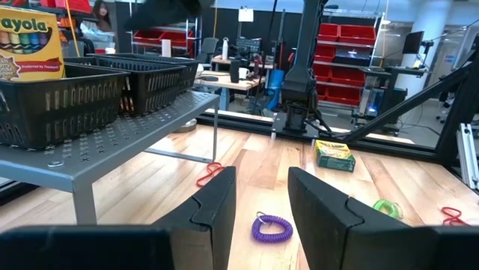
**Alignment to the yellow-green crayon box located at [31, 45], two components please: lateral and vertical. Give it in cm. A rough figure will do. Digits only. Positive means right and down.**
(-20, -6)

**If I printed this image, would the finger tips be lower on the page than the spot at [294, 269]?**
no

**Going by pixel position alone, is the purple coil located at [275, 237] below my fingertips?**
yes

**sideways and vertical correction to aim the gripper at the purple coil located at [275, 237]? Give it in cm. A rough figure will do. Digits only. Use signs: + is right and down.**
(3, 17)

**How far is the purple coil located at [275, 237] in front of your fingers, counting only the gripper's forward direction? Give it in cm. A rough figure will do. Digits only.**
15

